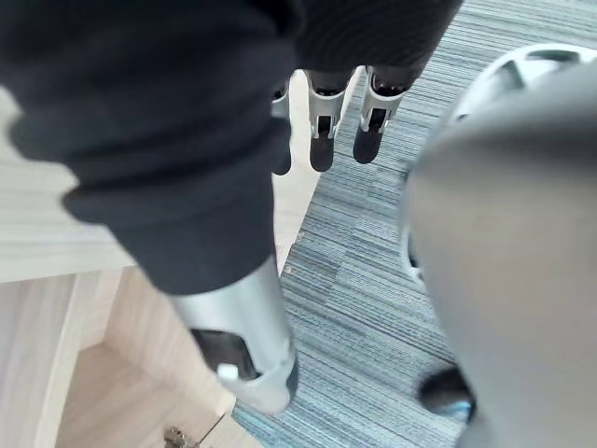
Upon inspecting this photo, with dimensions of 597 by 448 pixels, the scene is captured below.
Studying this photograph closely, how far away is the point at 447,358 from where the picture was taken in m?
0.546

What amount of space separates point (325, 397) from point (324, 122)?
0.612 meters

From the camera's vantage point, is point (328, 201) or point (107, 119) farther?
point (328, 201)

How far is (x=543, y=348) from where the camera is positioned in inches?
3.39

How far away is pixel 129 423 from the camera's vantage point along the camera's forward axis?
1.684 ft

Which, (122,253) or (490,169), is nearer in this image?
(490,169)

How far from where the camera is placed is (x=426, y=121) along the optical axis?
1.827ft

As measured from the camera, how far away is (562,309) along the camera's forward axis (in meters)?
0.079

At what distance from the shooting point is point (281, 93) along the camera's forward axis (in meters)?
0.113

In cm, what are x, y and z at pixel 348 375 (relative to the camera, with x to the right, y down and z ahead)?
(12.3, 29.8, 60.0)

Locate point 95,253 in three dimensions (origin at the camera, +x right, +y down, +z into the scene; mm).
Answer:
(-141, 14, 206)

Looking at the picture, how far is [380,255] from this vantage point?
0.581 meters

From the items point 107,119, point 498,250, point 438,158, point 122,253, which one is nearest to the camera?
point 107,119

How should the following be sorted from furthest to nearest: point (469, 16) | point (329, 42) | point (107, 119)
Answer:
point (469, 16), point (329, 42), point (107, 119)

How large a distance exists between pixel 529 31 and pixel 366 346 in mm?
670

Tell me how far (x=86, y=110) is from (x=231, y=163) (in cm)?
2.1

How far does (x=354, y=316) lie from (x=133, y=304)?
0.505 meters

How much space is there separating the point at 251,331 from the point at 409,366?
60.7 cm

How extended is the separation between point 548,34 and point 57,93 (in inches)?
29.82

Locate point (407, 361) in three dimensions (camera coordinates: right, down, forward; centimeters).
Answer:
(23.3, 25.4, 56.6)

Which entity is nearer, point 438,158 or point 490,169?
point 490,169

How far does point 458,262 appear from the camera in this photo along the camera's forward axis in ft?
0.358

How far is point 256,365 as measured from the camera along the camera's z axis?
71 mm
